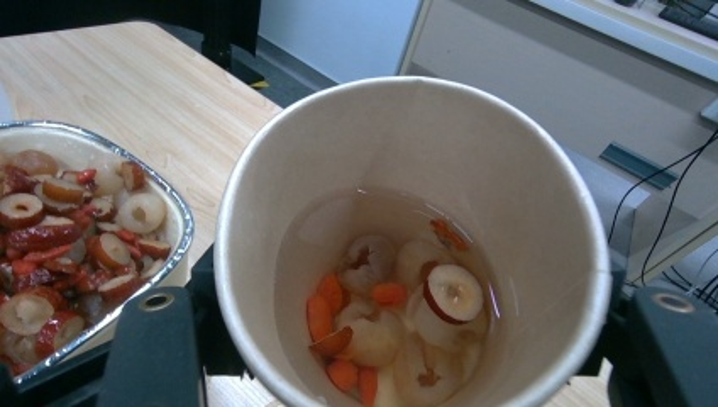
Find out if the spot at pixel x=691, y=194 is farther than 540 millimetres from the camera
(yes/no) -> Yes.
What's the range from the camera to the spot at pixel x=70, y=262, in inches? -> Maybe 5.9 inches.
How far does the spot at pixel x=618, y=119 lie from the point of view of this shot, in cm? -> That's 114.5 centimetres.
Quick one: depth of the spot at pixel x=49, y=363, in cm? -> I'd estimate 12.9 centimetres.
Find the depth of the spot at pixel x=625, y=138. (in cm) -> Looks like 116.0 centimetres.
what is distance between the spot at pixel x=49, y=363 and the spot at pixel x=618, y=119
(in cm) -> Around 141.5 centimetres.
